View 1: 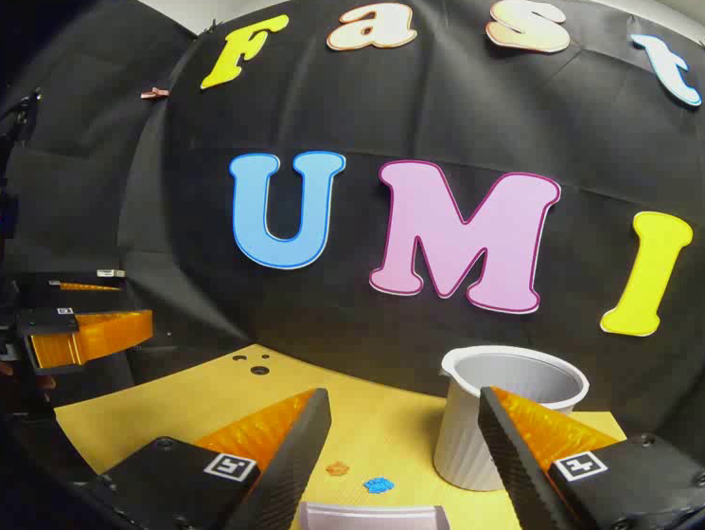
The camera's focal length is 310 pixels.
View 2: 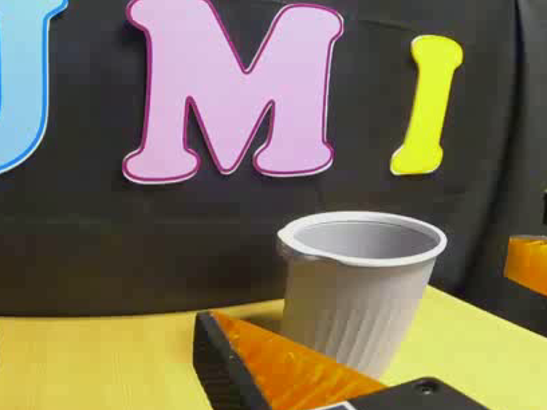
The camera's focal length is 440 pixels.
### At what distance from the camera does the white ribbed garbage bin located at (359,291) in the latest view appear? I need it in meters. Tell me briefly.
Depth: 0.502 m.

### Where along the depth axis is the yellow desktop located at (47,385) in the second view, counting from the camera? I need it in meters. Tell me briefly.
Close to 0.494 m.

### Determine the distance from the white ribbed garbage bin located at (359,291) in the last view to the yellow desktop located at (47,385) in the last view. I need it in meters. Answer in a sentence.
I'd say 0.427 m.

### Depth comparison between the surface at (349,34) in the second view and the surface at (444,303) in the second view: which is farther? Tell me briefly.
the surface at (444,303) in the second view

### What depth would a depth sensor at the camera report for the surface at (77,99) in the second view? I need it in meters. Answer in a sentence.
Its depth is about 0.520 m.

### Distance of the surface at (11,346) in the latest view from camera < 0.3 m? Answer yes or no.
no

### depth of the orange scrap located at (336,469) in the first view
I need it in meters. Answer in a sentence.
The camera is 0.369 m from the orange scrap located at (336,469) in the first view.

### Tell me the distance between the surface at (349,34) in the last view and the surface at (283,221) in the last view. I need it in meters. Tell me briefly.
About 0.391 m apart.

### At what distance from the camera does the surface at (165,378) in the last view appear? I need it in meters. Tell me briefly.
Close to 0.568 m.

